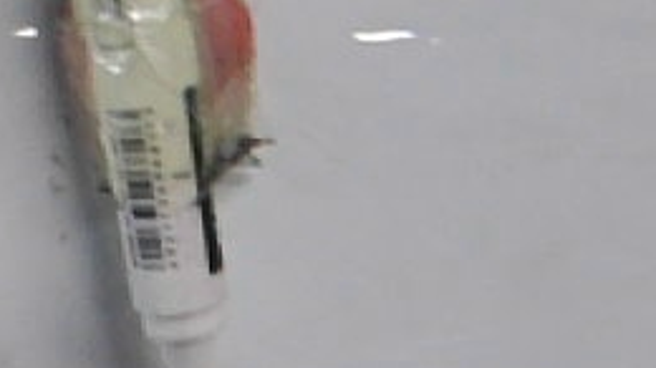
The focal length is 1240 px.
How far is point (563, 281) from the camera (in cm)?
22.3
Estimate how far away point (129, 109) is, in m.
0.177
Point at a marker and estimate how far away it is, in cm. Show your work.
Pixel: (134, 49)
Edge pixels: (85, 94), (200, 75)
Apparent size = √((200 - 85)² + (94 - 75)²) = 117 px
True size ≈ 1.7 cm
Distance = focal length · true size / apparent size = 1240 · 1.7 / 117 = 18.0 cm
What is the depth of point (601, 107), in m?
0.218
